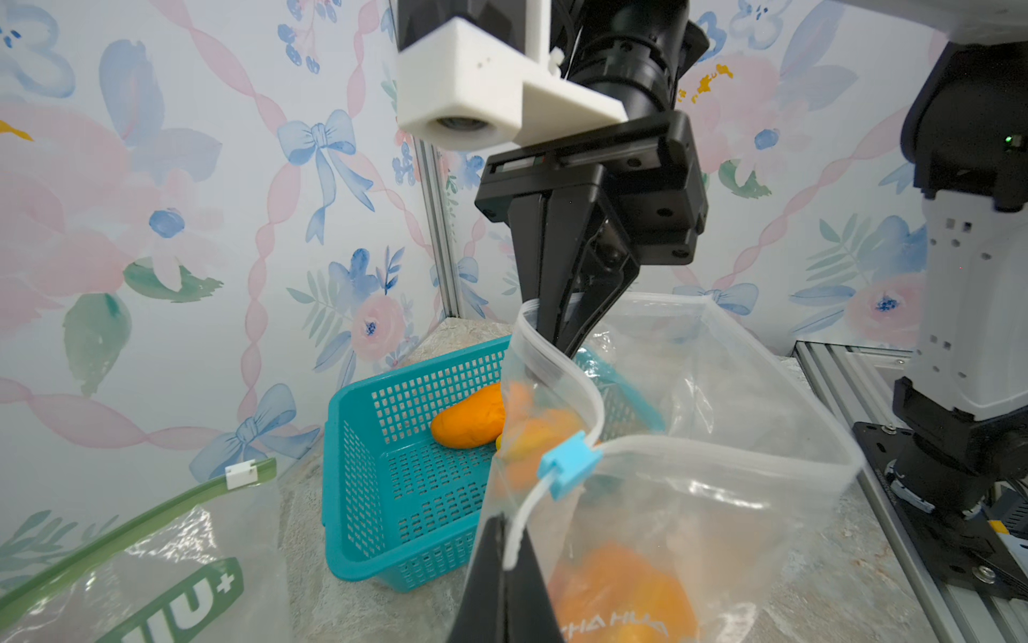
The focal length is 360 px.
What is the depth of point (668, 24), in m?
0.187
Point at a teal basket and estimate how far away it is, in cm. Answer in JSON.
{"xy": [405, 487], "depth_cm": 47.8}
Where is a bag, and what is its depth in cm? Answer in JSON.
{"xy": [183, 577], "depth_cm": 17.0}
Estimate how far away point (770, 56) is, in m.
0.507
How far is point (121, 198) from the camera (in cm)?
34.9
